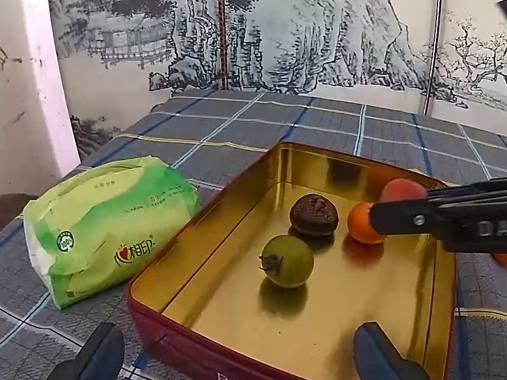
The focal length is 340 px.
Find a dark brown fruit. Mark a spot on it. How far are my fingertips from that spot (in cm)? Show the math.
Where the fingertips would meet: pixel (237, 324), depth ≈ 13.1 cm
Dark brown fruit: pixel (313, 214), depth ≈ 28.1 cm
Forward = object depth − fingertip depth = 28.1 − 13.1 = 15.0 cm
Right of the fingertips ≈ 6.3 cm
Down from the fingertips ≈ -5.2 cm
Total distance = √(forward² + right² + down²) = √(15.0² + 6.3² + (-5.2)²) = 17.1 cm
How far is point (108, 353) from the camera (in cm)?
9.6
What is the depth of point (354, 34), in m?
0.634
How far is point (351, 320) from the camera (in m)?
0.221
